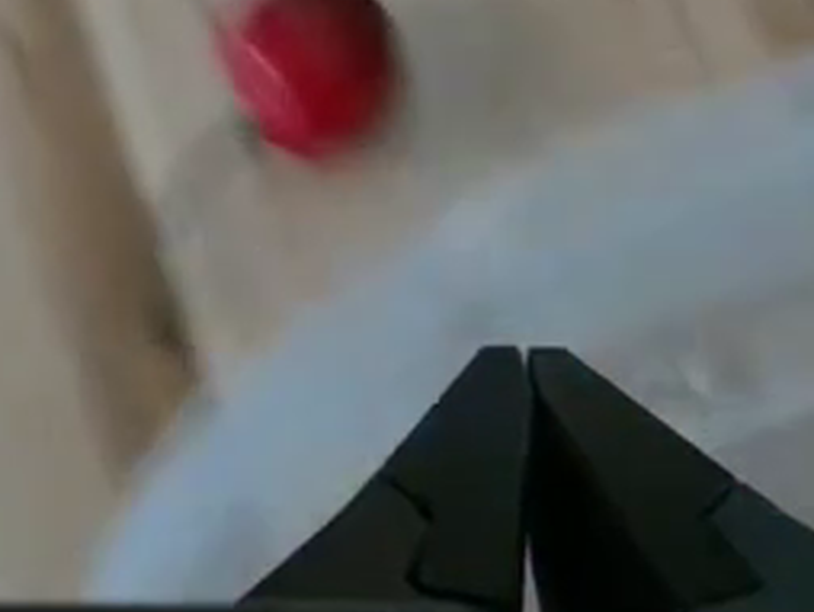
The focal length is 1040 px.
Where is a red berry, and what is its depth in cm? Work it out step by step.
Position in the image: (306, 40)
Endpoints: (239, 96), (391, 35)
Apparent span = sqrt((391 - 239)^2 + (96 - 35)^2) = 164 px
True span ≈ 2.1 cm
Distance from the camera = focal length * true span / apparent span = 1040 * 2.1 / 164 = 13.3 cm
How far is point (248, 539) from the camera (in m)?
0.14
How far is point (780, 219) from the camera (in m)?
0.14
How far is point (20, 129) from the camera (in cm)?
14.3
